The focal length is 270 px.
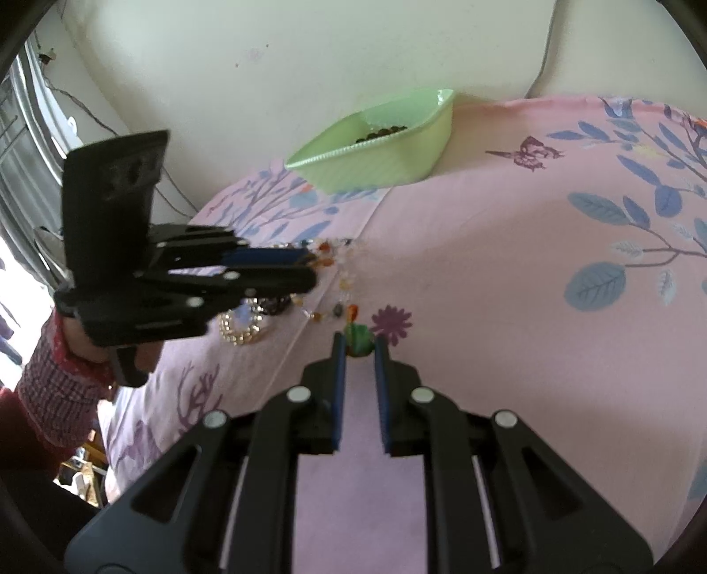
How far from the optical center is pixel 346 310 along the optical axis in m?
0.17

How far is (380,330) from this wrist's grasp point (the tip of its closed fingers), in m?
0.02

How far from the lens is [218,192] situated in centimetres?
65.3

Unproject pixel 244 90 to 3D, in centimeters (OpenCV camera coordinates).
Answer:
(-20.3, -33.7, 36.7)

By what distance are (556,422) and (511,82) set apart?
1.138 feet

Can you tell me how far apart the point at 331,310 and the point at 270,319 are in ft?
0.18

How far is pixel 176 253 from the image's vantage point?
0.511ft

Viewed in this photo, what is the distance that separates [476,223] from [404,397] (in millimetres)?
130

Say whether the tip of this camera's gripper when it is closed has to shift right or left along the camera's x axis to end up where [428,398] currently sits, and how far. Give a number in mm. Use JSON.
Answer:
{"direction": "right", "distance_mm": 21}

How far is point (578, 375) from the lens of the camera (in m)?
0.08

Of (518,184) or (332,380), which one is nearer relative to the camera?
(332,380)

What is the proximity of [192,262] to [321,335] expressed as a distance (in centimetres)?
10.5

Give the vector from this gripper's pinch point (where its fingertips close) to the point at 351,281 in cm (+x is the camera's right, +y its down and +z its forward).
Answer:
(-0.5, -3.5, 5.5)

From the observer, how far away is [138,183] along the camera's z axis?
0.12 m

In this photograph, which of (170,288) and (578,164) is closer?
(170,288)

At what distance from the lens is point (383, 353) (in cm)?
10.3

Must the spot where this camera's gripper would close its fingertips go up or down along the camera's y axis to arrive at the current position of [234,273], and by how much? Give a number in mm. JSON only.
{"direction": "up", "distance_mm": 39}

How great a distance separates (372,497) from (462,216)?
176 millimetres

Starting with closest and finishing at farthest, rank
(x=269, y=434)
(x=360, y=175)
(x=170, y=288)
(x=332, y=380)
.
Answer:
(x=269, y=434)
(x=332, y=380)
(x=170, y=288)
(x=360, y=175)

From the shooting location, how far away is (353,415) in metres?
0.12

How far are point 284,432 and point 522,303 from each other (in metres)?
0.12

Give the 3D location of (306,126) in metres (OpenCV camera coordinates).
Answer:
(-0.087, -0.261, 0.407)

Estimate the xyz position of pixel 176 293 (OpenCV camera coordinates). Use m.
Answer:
(-0.090, 0.007, 0.114)

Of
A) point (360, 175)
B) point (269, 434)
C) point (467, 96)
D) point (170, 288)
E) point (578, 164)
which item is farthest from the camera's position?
point (467, 96)

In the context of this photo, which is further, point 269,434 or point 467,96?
point 467,96

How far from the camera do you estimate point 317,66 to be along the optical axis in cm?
30.2

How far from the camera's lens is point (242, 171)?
1.829 feet
